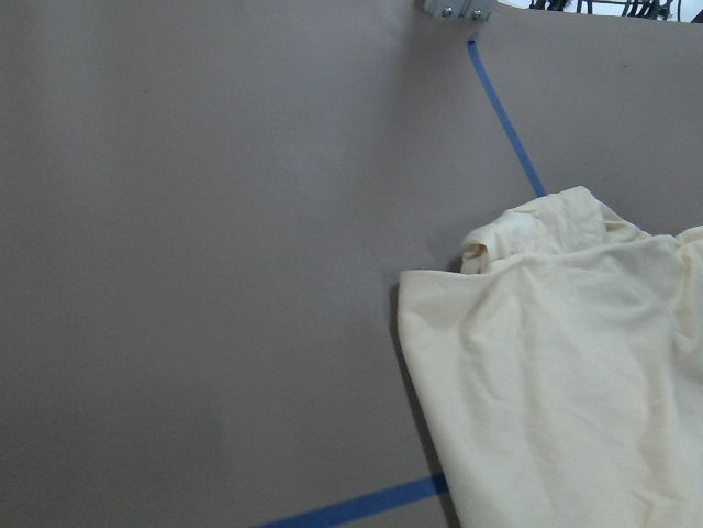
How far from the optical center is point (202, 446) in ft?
0.81

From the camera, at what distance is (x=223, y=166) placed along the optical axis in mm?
329

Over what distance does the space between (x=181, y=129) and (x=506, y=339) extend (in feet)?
0.82

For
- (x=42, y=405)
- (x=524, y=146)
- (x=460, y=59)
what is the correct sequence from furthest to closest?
(x=460, y=59), (x=524, y=146), (x=42, y=405)

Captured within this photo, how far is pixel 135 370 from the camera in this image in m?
0.26

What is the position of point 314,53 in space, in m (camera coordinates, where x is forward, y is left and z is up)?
(0.403, 0.029, 0.168)

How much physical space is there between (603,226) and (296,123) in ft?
0.81

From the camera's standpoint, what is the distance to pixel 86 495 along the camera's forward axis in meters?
0.23

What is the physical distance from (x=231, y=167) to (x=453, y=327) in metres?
0.17

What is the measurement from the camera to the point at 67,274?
0.883 ft

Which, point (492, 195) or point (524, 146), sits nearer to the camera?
point (492, 195)

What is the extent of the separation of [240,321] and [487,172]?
0.740 feet

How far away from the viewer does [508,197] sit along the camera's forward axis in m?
0.39

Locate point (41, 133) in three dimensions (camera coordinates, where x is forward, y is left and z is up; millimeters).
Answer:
(304, 186, 80)

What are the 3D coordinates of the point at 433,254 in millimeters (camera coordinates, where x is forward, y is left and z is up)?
(342, -54, 8)

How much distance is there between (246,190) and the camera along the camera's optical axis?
12.79 inches

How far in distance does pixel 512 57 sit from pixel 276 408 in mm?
389

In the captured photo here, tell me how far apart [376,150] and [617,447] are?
9.73 inches

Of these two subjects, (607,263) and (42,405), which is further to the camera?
(607,263)

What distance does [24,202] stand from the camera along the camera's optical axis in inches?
11.06

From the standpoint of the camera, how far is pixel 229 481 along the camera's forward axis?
0.800ft

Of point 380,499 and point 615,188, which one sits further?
point 615,188

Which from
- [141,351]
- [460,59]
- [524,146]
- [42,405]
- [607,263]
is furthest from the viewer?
[460,59]
